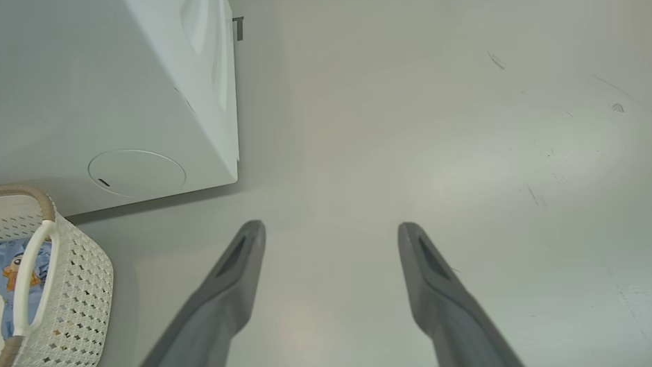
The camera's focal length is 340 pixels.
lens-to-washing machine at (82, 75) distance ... 281 millimeters.
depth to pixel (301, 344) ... 367 millimeters.
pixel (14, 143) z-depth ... 322 millimeters.
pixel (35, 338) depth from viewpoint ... 273 millimeters.
